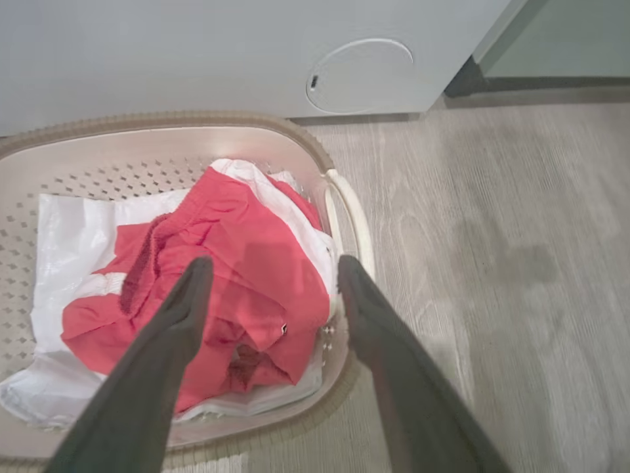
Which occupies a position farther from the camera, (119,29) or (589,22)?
(589,22)

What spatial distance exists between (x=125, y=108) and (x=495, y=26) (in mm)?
392

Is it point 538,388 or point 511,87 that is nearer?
point 538,388

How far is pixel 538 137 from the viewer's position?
473 millimetres

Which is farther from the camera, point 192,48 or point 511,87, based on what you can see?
point 511,87

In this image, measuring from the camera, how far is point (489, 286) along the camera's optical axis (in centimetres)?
39.9

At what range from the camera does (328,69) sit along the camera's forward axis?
0.32 metres

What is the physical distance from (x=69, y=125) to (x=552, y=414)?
550 millimetres

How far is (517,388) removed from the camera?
372 mm

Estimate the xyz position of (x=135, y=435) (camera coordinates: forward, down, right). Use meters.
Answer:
(0.057, 0.037, -0.033)

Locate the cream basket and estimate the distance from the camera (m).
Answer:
(128, 121), 0.236 m

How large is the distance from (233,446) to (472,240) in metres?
0.35

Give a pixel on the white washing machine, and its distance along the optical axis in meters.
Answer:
[128, 45], 0.251 meters

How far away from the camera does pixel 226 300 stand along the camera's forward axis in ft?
0.69

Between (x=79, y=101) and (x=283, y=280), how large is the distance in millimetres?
293

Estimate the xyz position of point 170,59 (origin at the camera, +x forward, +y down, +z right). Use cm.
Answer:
(27.3, -15.9, -12.9)

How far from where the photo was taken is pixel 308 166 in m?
0.25

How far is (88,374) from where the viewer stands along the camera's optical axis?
0.25m

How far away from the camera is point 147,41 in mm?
252

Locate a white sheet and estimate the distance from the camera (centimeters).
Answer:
[69,237], 28.4 centimeters
